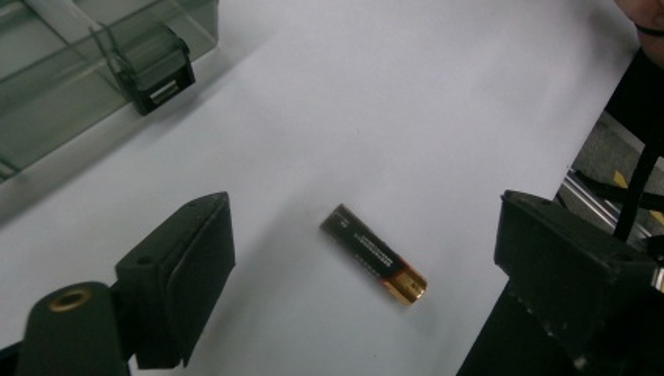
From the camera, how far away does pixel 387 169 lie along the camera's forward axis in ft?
0.55

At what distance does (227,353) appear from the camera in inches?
4.88

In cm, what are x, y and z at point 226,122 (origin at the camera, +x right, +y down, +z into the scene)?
(-4.7, -2.9, 15.1)

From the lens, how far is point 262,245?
139 mm

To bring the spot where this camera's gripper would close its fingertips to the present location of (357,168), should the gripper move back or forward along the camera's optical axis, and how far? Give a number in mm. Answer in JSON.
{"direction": "forward", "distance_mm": 50}

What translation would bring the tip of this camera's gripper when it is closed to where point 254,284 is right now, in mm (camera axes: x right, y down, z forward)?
(-40, 30, 20)

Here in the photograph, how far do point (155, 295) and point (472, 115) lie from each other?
7.37 inches

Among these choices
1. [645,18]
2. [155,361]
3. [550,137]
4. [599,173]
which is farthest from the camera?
[599,173]

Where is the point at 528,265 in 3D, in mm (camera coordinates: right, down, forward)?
(48, 19, 83)

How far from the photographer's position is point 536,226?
81mm

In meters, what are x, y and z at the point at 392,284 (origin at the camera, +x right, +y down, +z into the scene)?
(0.024, 0.039, 0.138)

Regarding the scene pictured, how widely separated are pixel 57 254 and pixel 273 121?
97 millimetres

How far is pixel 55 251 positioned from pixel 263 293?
2.93 inches

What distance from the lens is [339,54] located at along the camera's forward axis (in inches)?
7.15

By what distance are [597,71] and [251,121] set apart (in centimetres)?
25.5

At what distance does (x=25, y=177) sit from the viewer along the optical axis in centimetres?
12.2

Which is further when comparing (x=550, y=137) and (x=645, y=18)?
(x=645, y=18)

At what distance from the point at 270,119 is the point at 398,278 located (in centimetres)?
9.0

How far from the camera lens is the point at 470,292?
162 mm

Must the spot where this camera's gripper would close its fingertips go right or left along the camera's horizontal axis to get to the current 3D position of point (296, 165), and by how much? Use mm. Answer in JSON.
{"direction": "left", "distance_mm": 26}

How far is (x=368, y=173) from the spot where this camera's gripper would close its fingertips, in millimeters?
54

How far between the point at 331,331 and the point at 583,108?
225 millimetres

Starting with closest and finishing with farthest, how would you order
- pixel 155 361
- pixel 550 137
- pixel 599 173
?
pixel 155 361
pixel 550 137
pixel 599 173

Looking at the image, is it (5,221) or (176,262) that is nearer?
(176,262)

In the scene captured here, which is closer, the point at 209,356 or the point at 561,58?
the point at 209,356

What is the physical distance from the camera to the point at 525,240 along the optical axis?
0.09m

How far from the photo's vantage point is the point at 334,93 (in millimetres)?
173
